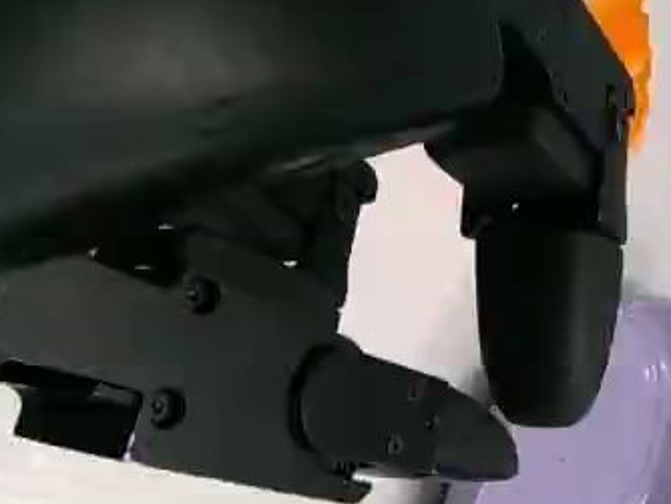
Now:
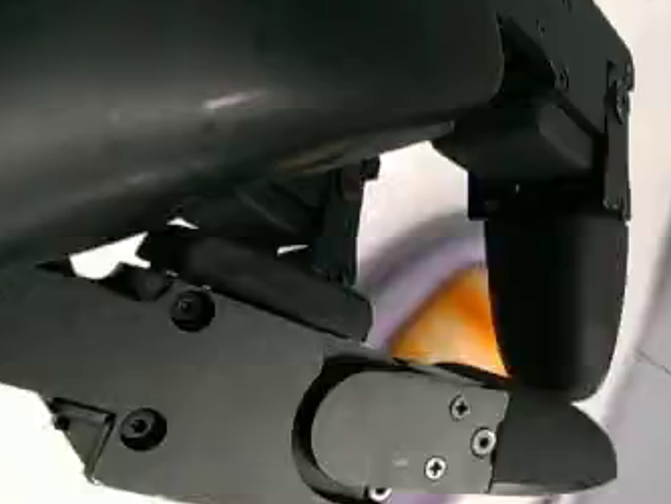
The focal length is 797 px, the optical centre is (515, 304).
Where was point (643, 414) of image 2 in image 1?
out of view
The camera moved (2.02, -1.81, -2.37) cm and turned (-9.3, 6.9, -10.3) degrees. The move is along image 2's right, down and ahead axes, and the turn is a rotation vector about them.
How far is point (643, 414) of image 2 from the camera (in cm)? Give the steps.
Same point in image 1: out of view, so can't triangulate
Depth by eye ~ 67.0 cm
